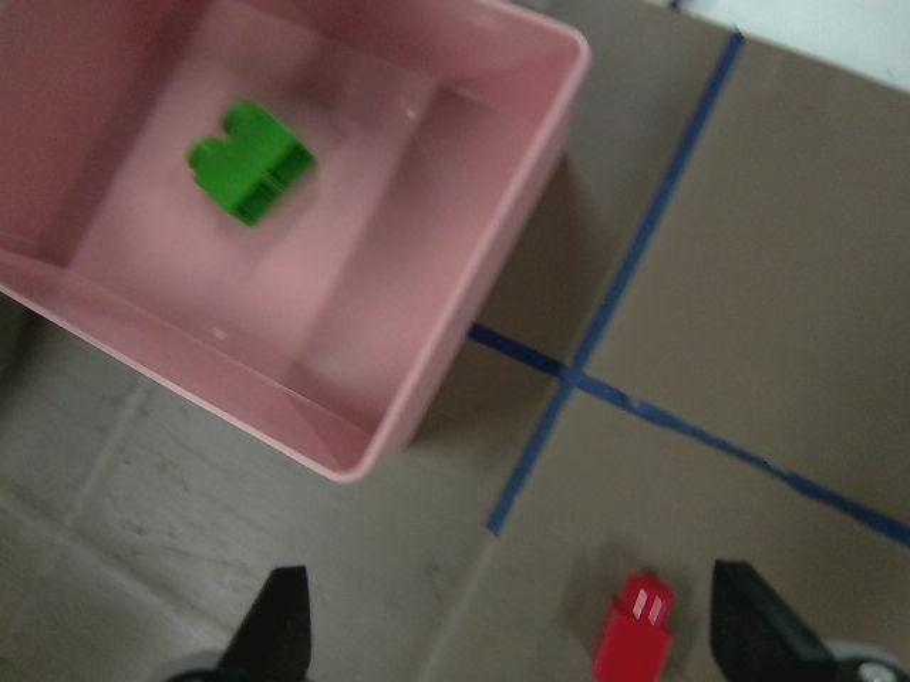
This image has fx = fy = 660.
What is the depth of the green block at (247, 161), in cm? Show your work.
True size ≈ 6.2 cm
Edges: (212, 198), (282, 125)
Size in pixels = √((282 - 212)² + (198 - 125)²) = 101 px
Distance = focal length × true size / size in pixels = 660 × 6.2 / 101 = 40.5 cm
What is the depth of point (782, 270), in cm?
38.1
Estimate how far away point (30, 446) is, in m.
0.446
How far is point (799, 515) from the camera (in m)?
0.365
